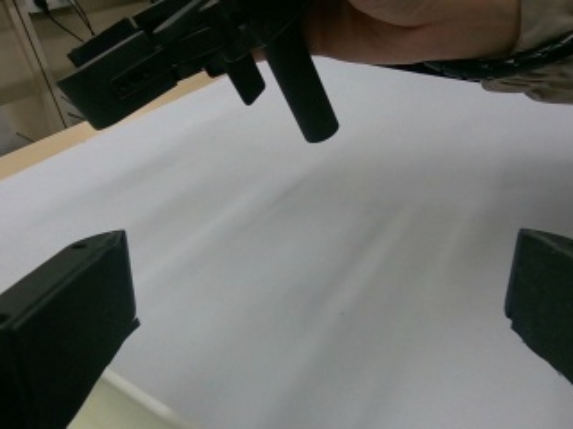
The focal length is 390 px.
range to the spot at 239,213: 13.3 inches
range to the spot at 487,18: 8.0 inches
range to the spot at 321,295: 10.4 inches
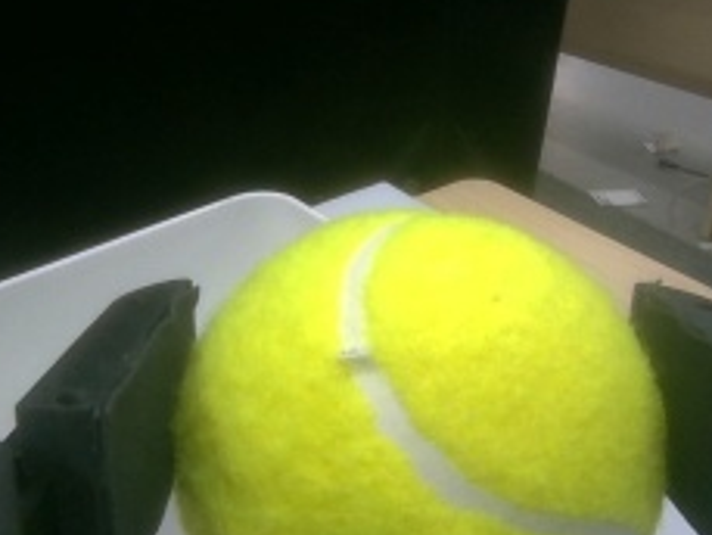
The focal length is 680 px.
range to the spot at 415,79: 57.4 inches
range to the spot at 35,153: 44.0 inches
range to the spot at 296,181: 57.0 inches
